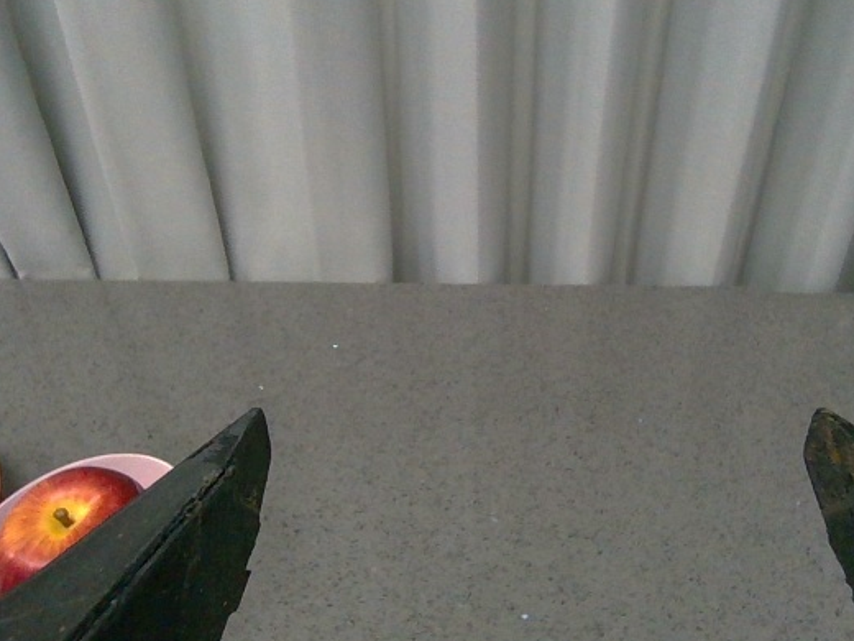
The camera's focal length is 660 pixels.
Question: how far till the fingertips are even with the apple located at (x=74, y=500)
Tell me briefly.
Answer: 167 mm in the pointing direction.

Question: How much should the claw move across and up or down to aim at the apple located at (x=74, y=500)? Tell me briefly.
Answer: You'd go 224 mm left and 210 mm down.

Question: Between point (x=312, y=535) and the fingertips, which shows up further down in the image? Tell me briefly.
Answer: In the image, point (x=312, y=535) appears further down.

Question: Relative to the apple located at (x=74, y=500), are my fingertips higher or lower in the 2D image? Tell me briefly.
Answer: The fingertips are higher in the 2D image.

